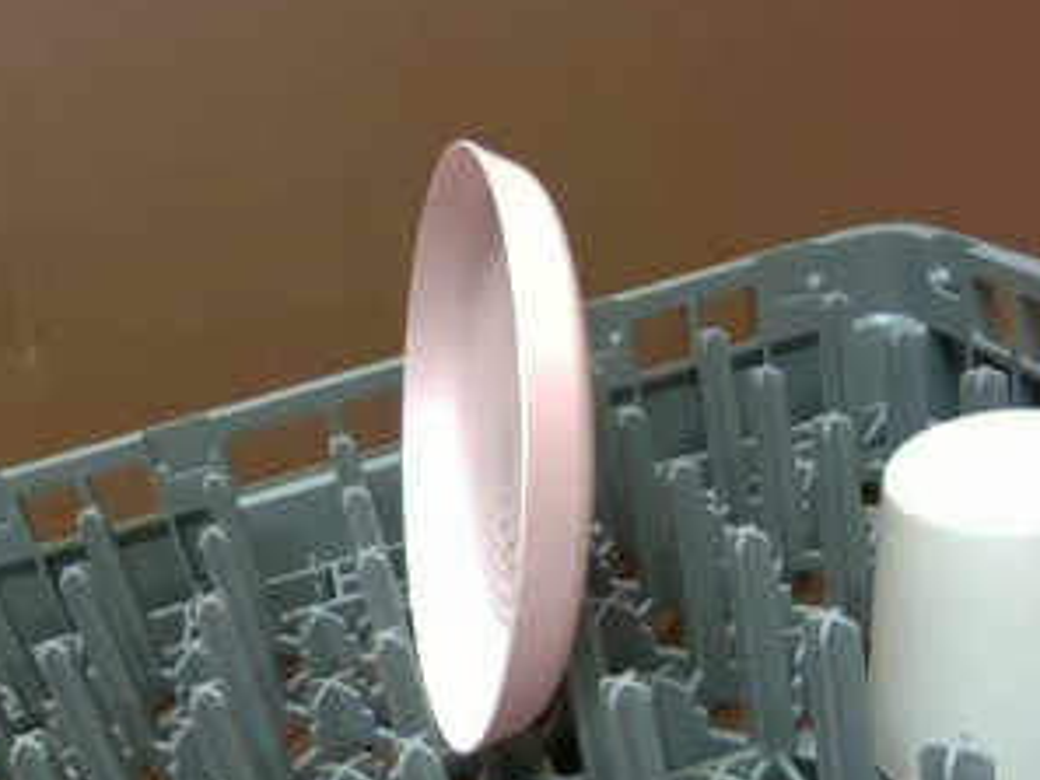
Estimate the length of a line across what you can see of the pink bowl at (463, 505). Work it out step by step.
Physical size ≈ 14.9 cm
Edge pixels: (498, 159), (498, 736)
Size in pixels = 736 − 159 = 577 px
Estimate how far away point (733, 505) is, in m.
0.483
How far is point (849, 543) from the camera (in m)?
0.402
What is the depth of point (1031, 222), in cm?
60.0
